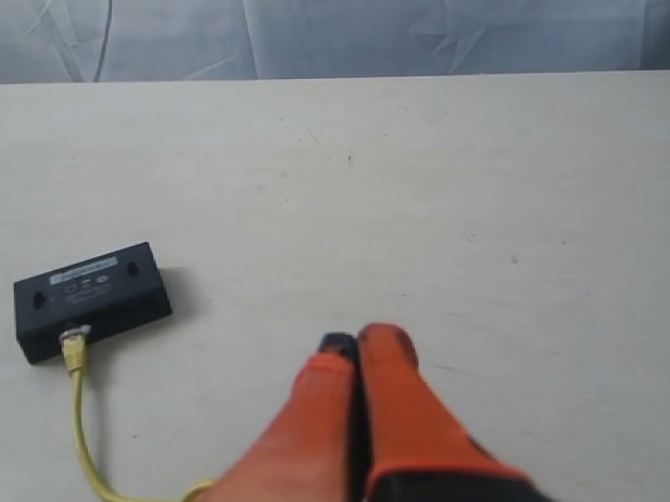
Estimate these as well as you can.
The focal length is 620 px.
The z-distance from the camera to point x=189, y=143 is 58.6 centimeters.
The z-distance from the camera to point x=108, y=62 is 87.3 centimeters.
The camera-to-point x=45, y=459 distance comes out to 31.8 centimeters.
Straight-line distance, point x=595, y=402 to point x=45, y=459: 27.5 centimeters.
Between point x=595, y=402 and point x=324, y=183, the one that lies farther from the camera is point x=324, y=183.
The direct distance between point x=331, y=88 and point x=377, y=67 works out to 16.2 centimeters.
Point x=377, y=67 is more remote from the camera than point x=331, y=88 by 13.5 centimeters.
